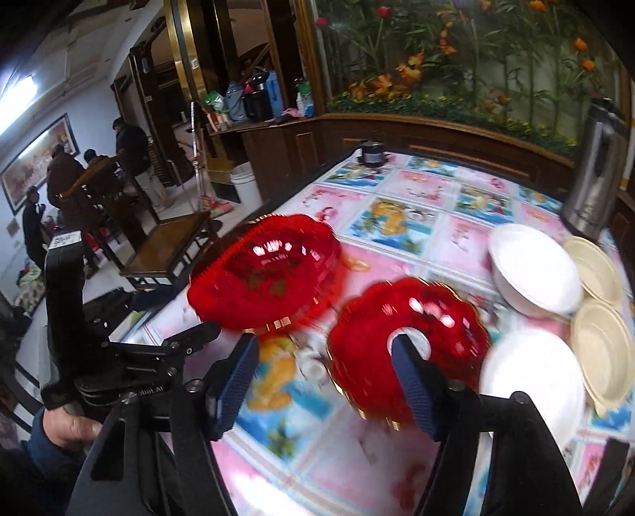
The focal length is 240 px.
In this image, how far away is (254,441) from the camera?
0.204m

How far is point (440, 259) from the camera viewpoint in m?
0.319

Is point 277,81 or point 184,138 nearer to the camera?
point 277,81

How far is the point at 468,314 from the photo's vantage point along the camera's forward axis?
224 millimetres

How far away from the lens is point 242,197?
81.08 inches

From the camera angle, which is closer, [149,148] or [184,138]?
[149,148]

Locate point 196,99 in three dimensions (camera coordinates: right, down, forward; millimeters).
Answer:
(-1116, -1522, 1523)

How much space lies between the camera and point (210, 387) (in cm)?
7.3

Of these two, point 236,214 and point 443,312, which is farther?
point 236,214

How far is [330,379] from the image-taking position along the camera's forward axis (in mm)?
244

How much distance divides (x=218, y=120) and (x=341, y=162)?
5.419ft

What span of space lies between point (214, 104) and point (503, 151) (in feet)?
6.585

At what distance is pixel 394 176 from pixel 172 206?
329.3 cm

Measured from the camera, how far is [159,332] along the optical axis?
0.319 m

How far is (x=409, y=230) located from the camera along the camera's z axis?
372 millimetres

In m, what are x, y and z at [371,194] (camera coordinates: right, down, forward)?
(0.096, -0.158, 0.467)

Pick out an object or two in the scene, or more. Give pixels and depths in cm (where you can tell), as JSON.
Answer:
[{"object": "small red plate", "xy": [365, 339]}, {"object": "white bowls", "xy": [531, 270], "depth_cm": 25.7}]

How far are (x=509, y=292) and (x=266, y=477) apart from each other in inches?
13.36
